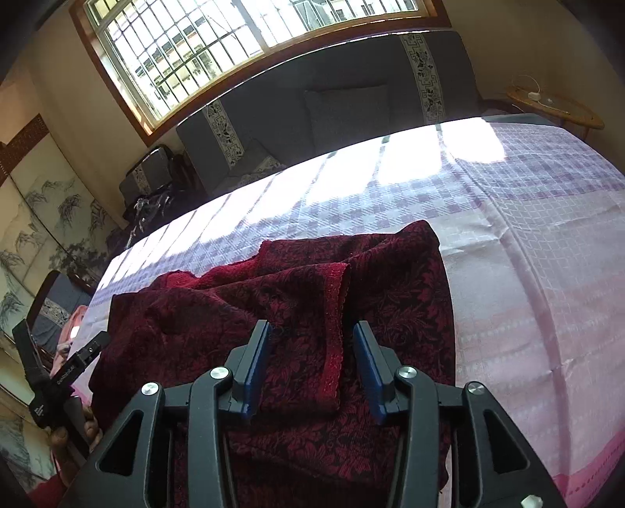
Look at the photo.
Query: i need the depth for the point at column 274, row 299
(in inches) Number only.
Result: 6.5
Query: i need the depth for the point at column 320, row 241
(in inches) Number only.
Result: 8.5
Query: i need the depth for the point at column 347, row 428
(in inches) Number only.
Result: 3.8
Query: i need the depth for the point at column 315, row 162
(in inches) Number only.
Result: 14.8
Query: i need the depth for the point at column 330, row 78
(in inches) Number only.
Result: 31.7
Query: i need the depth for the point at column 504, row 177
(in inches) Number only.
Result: 7.5
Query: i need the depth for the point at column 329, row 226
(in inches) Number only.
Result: 10.0
